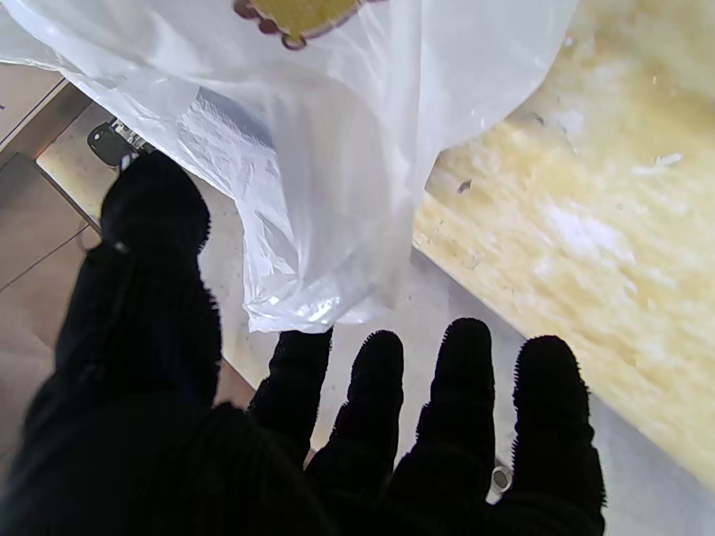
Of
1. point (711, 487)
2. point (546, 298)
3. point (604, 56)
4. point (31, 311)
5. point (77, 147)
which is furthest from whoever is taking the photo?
point (77, 147)

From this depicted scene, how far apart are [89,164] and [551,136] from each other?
796mm

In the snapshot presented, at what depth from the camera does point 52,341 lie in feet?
1.90

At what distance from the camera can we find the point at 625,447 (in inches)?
22.98

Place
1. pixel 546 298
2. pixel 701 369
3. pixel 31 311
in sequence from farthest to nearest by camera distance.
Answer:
pixel 31 311, pixel 546 298, pixel 701 369

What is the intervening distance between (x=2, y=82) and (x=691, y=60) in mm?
1038

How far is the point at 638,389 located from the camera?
0.44 meters

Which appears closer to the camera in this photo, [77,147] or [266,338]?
[266,338]

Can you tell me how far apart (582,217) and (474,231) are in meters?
0.14

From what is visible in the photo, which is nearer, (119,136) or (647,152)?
(647,152)

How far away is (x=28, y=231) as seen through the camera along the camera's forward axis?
0.67m

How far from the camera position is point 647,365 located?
1.282ft

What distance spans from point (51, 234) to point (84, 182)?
0.12 m

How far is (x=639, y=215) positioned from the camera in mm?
264

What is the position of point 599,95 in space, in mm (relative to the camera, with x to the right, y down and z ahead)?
(122, -88, 221)

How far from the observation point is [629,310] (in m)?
0.35

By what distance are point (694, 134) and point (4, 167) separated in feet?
3.31

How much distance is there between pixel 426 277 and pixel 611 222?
368mm

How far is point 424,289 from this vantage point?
642 mm

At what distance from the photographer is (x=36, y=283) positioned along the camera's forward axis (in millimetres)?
622

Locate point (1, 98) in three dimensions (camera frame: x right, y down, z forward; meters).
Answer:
(-0.694, -0.331, 0.724)

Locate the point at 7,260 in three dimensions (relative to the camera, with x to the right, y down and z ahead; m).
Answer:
(-0.607, -0.012, 0.641)
